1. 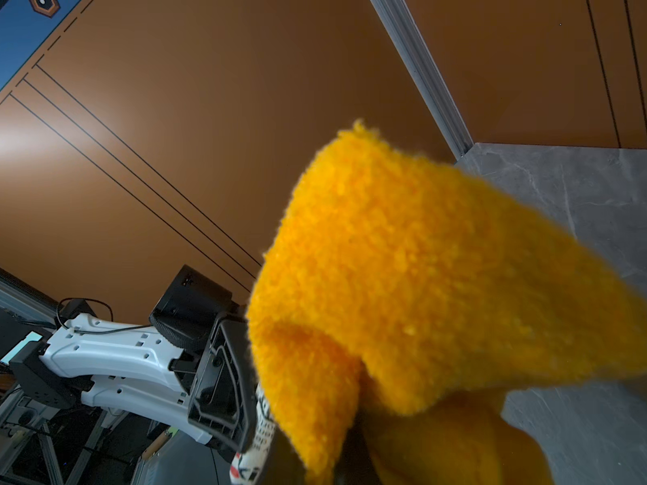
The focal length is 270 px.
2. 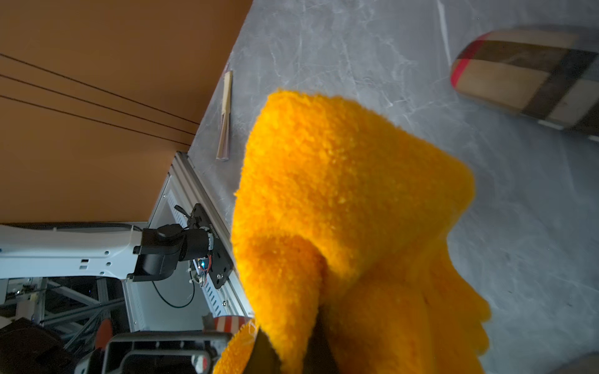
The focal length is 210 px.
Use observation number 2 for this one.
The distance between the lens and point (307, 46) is 0.385 metres.
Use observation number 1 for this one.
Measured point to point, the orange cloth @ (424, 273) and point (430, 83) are 0.775 metres apart.
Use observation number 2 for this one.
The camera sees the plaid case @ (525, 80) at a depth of 0.186 metres.
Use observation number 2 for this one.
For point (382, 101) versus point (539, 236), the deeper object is point (382, 101).
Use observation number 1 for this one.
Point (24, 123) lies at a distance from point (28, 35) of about 0.147 metres.
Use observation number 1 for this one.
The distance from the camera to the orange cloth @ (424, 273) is 0.056 metres.
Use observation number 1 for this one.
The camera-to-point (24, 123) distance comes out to 0.518 metres.
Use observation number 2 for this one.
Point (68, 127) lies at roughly 0.477 metres from the camera.
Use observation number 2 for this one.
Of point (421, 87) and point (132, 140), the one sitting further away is point (132, 140).
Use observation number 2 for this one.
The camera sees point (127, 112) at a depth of 0.524 metres.
